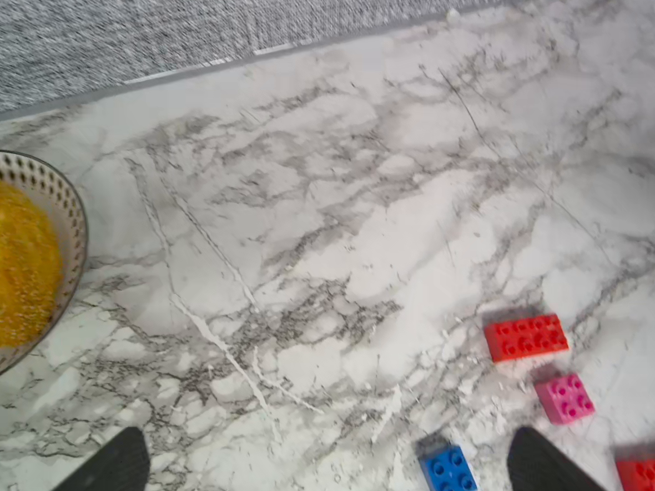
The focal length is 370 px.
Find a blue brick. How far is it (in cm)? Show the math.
Location: (449, 475)
Edges: (428, 484), (468, 467)
Size in pixels = sqrt((468 - 428)^2 + (484 - 467)^2) = 43 px
Real size ≈ 3.3 cm
Distance = focal length * real size / size in pixels = 370 * 3.3 / 43 = 28.4 cm
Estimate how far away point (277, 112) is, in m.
0.413
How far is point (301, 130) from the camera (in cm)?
40.7
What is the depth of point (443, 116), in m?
0.426
